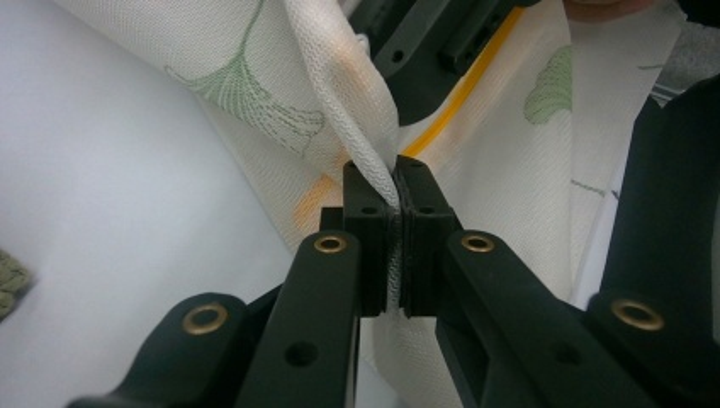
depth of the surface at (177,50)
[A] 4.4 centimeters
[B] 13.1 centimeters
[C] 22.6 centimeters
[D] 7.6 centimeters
B
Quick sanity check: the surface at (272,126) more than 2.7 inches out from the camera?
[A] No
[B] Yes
B
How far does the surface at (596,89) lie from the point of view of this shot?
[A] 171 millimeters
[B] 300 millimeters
A
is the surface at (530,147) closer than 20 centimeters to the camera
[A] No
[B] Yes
B
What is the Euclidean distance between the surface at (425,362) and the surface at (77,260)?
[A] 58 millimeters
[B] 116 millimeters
B
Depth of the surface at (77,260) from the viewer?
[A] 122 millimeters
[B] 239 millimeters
A
